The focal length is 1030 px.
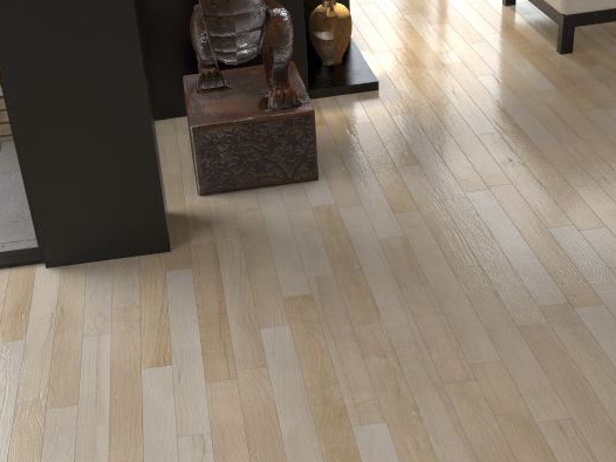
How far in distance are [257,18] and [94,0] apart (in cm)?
88

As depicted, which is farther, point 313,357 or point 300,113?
point 300,113

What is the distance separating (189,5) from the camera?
16.6 ft

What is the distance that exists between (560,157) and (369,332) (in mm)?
1516

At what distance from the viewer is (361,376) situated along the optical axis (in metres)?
3.17

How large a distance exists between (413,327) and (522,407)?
530mm

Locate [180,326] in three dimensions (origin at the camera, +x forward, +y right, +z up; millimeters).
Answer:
(3498, -430, -320)

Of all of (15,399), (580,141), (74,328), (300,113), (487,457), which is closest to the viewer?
(487,457)

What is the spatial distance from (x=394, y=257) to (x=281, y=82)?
1.02 m

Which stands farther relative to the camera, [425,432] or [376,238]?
[376,238]

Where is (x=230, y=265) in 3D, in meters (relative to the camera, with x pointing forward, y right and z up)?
(3.86, -0.29, -0.13)

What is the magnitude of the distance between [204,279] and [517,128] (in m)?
1.76

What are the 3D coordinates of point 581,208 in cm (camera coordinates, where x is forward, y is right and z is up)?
(408, 102, 7)

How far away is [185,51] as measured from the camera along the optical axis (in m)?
5.15

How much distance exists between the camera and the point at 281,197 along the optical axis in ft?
14.3

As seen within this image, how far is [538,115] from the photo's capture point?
493 centimetres

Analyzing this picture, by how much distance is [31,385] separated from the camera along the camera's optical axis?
3.23 meters

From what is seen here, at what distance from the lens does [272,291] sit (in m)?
3.67

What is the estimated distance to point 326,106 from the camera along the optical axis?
5.26 metres

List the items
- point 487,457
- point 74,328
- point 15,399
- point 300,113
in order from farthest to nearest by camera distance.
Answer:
point 300,113
point 74,328
point 15,399
point 487,457

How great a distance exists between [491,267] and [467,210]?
462 mm

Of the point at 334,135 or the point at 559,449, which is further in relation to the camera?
the point at 334,135

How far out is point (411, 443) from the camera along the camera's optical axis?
2.86 m
